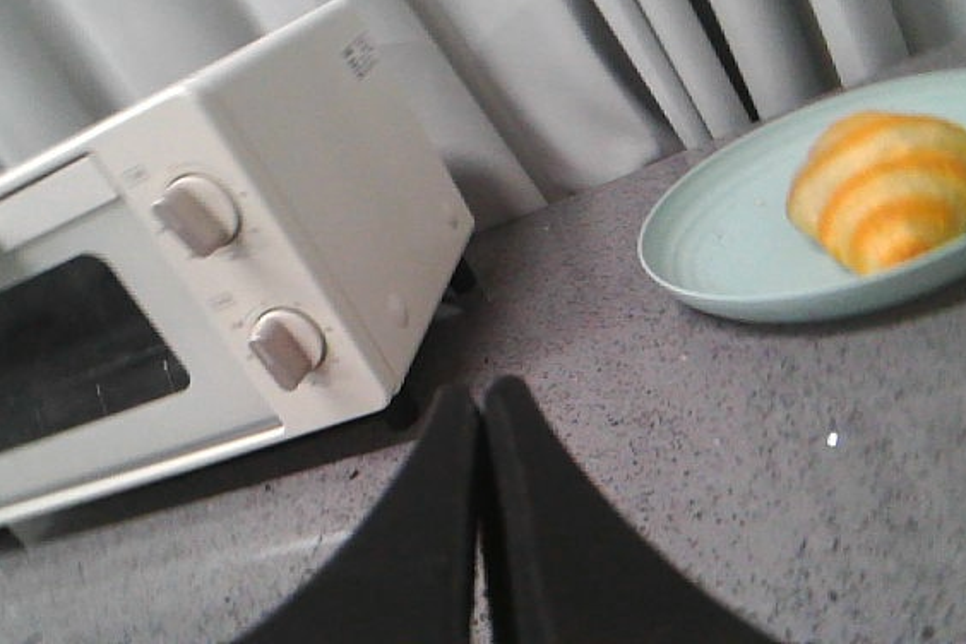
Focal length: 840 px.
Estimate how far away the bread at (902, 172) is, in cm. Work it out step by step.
True size ≈ 7.3 cm
Endpoints: (832, 258), (947, 120)
Size in the image = √((947 - 832)² + (258 - 120)²) = 180 px
Depth = focal length × true size / size in the image = 840 × 7.3 / 180 = 34.1 cm
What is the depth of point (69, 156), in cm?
38.1
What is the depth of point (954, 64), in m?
0.513
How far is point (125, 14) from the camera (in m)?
0.638
